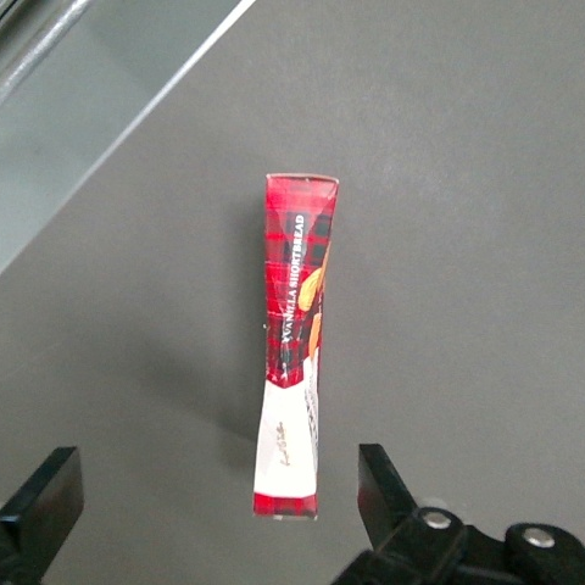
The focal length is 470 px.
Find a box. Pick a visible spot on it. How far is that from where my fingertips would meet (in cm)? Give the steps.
Where the fingertips would meet: at (215, 450), depth ≈ 16.3 cm
Box: at (293, 349), depth ≈ 28.2 cm
Forward = object depth − fingertip depth = 28.2 − 16.3 = 11.9 cm
Right of the fingertips ≈ 3.7 cm
Down from the fingertips ≈ -2.2 cm
Total distance = √(forward² + right² + down²) = √(11.9² + 3.7² + (-2.2)²) = 12.7 cm
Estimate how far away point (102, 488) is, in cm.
42.0
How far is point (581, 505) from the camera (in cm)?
38.9
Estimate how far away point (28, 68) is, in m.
1.124
